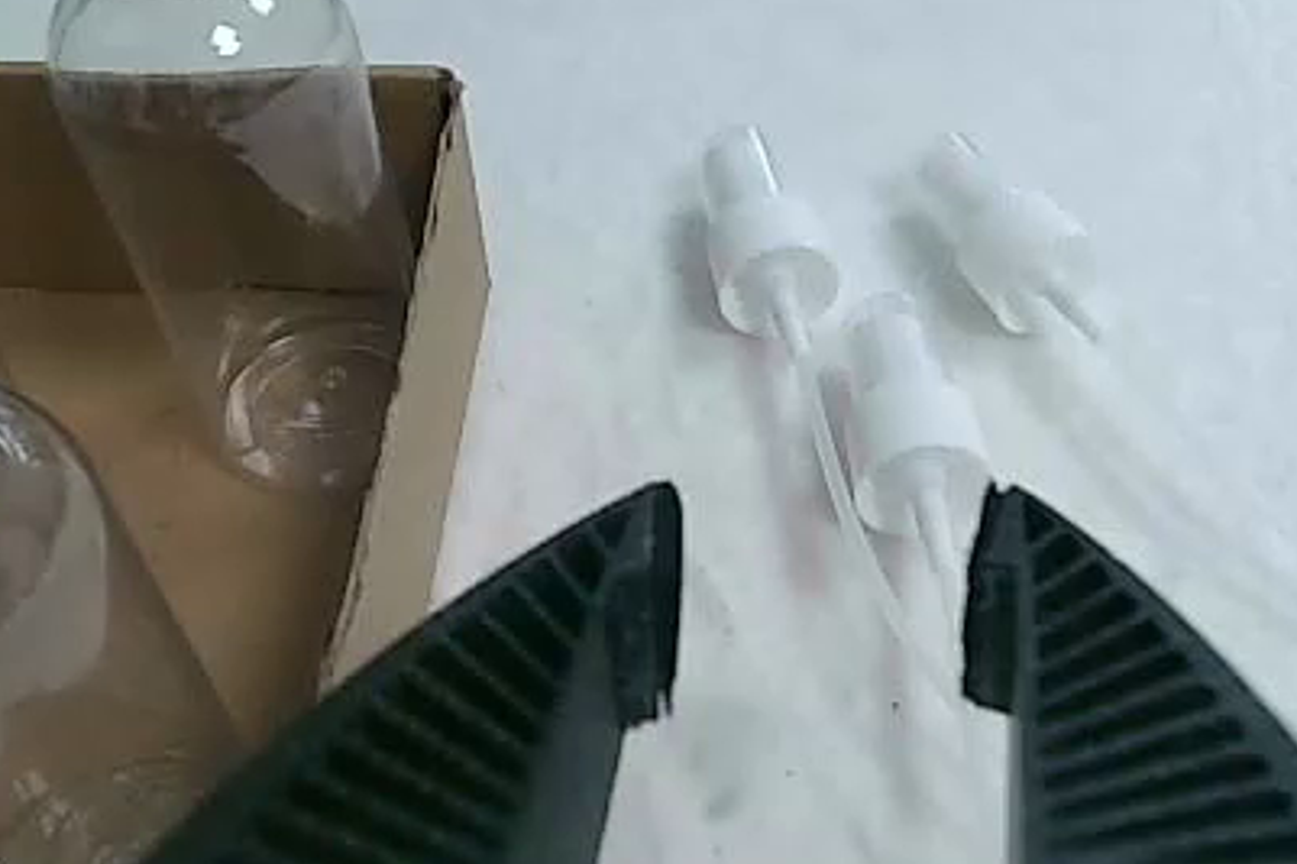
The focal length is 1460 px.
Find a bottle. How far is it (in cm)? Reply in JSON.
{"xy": [205, 50], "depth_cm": 19.5}
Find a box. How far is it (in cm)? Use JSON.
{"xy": [292, 590], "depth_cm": 24.8}
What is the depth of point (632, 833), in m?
0.22
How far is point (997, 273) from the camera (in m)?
0.28
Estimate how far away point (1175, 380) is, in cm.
27.9
